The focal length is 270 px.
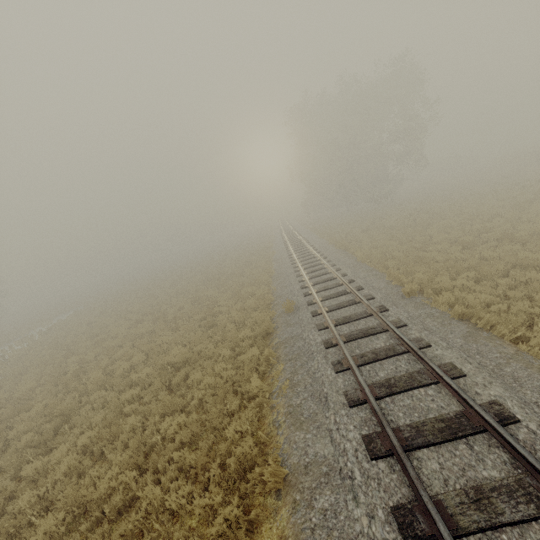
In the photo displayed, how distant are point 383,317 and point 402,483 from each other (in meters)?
4.89

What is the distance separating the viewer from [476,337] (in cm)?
682

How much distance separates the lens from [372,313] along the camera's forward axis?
9.18 meters

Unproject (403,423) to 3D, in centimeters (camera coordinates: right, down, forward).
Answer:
(249, 285, 503)

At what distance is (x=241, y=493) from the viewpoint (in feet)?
17.4

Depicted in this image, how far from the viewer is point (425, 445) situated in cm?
446

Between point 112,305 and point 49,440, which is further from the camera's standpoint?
point 112,305

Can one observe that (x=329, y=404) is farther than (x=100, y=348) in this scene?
No

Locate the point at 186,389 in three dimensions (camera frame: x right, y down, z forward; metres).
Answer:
(-2.93, 4.17, 9.42)

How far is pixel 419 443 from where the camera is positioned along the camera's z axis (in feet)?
14.8

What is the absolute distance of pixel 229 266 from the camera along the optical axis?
30.6m

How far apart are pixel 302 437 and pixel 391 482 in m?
1.90

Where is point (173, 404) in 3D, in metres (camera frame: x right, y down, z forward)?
(-3.02, 4.21, 8.45)

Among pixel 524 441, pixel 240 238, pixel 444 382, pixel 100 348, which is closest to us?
pixel 524 441

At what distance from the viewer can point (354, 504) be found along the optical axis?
162 inches

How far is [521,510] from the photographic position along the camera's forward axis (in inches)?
132

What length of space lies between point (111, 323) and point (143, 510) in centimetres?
1944

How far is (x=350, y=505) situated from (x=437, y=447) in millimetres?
1689

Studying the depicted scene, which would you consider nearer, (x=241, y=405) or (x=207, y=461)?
(x=207, y=461)

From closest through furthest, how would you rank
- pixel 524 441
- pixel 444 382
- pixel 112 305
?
pixel 524 441 → pixel 444 382 → pixel 112 305
